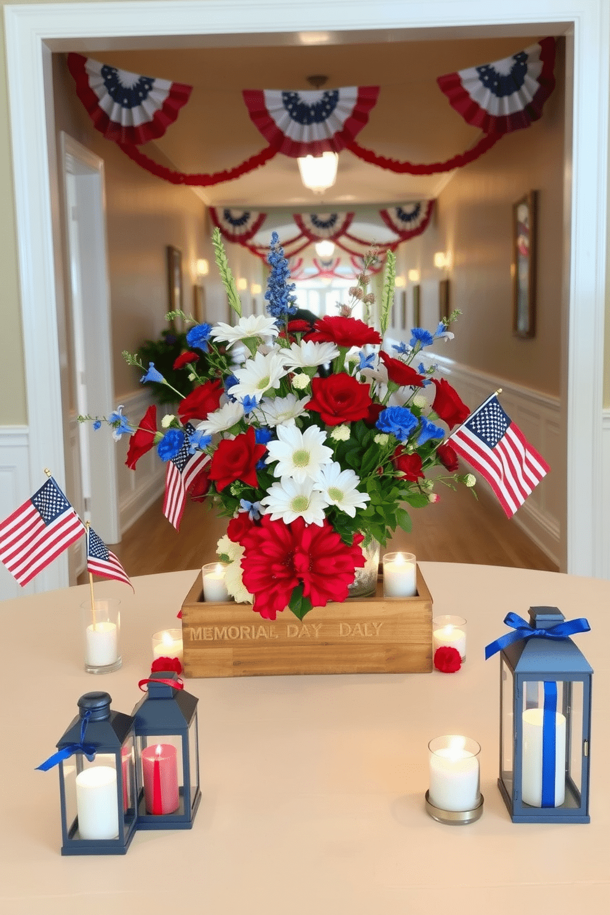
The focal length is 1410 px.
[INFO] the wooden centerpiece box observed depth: 193 cm.
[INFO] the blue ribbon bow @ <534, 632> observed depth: 154 cm.
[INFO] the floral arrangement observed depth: 175 cm.
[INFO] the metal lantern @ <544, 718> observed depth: 152 cm.
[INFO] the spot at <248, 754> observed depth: 168 cm.
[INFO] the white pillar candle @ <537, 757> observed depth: 152 cm.
